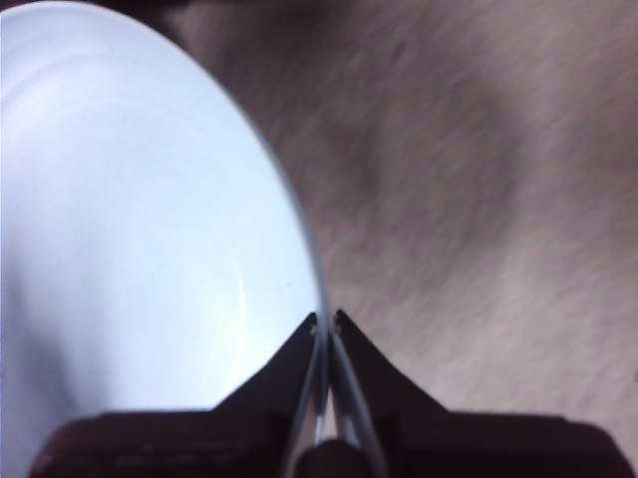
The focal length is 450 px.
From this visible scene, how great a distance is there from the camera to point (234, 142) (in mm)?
157

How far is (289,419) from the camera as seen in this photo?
75 mm

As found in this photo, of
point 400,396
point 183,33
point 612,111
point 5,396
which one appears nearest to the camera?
point 400,396

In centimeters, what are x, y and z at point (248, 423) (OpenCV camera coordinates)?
(-1.0, 2.3, 5.6)

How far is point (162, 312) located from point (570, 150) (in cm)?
17.6

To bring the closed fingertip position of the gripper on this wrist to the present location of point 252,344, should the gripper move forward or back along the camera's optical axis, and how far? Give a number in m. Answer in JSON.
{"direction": "forward", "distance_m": 0.027}

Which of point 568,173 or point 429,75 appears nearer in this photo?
point 568,173

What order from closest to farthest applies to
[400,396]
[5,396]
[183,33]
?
[400,396], [5,396], [183,33]

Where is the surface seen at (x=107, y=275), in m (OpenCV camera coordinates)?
(-0.092, 0.016, 0.190)

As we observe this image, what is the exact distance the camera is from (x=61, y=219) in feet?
0.631

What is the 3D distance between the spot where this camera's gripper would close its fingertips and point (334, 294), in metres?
0.107

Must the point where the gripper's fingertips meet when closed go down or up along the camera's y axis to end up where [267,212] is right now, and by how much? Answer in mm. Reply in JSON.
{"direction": "up", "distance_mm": 35}

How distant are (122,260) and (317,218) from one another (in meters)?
0.100

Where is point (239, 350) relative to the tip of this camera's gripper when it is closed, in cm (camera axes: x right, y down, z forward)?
(-3.2, 1.5, 3.1)

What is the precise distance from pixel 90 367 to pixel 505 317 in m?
0.182

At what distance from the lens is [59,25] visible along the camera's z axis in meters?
0.163

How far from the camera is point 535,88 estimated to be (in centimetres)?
18.8

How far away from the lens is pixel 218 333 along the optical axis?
0.169 metres

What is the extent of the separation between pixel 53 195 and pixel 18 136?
0.092 ft

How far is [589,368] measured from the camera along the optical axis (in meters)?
0.182

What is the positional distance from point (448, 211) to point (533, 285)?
0.048m

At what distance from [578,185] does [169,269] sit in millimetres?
166

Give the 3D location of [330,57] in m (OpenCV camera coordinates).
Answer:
(0.002, -0.094, 0.235)

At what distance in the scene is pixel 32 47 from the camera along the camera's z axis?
0.170 meters

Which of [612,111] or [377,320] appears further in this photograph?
[377,320]

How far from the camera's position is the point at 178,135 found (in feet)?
0.541

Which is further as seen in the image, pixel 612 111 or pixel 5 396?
pixel 5 396
